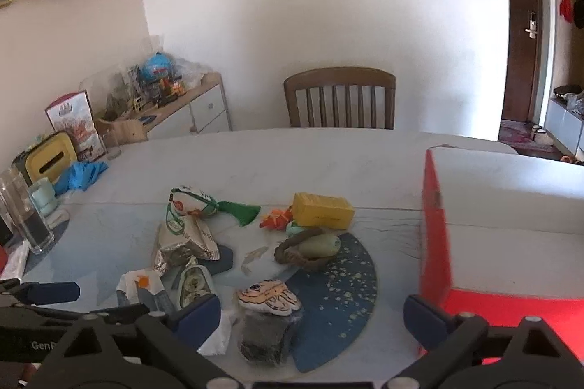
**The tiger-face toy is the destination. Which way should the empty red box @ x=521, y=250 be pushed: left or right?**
left

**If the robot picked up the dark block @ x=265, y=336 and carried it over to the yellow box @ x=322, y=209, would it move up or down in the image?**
up

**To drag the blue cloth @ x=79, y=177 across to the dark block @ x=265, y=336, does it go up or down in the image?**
down

